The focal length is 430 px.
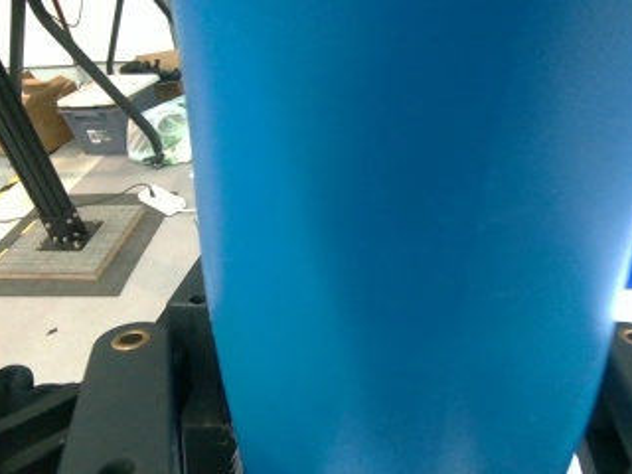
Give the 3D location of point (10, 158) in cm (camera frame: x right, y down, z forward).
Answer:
(-102.9, -26.4, 144.5)

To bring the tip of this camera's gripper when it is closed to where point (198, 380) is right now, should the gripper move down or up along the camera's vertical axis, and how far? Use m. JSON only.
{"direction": "down", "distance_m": 0.020}

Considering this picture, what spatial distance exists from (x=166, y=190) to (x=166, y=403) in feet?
6.499

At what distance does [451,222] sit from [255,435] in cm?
4.6

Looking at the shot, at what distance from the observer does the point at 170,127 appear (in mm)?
2150

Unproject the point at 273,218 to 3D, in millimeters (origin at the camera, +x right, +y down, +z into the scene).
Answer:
(-5, -2, 48)

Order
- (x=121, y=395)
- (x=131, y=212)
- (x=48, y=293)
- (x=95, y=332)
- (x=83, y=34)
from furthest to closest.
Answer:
(x=83, y=34)
(x=131, y=212)
(x=48, y=293)
(x=95, y=332)
(x=121, y=395)

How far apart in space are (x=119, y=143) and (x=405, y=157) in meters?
2.479

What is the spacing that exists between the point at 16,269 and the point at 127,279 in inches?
17.37

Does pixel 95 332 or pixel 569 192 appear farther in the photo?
pixel 95 332

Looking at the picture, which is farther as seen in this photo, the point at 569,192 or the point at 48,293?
the point at 48,293

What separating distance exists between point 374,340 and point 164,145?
7.522ft

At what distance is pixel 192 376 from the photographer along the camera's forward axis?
80 mm

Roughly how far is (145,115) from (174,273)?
1.033 m

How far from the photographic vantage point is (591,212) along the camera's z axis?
4.5 centimetres

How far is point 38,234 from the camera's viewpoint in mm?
1713

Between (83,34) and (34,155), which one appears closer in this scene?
(34,155)

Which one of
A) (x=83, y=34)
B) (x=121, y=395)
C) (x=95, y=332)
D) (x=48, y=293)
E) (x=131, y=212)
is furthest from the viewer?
(x=83, y=34)

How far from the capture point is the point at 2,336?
130.0 cm

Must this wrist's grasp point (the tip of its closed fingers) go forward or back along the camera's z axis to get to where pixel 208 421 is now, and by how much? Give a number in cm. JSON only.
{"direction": "back", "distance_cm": 3.4}

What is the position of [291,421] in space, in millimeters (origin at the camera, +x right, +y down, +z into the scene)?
(-3, 26, 60)

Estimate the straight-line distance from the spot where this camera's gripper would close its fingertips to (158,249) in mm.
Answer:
1585

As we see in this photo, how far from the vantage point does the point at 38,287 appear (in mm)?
1471

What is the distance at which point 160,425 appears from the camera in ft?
0.186

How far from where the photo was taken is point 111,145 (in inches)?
89.20

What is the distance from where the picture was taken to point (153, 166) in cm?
213.5

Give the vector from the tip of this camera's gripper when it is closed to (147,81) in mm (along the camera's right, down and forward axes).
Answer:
(-938, -861, 2247)
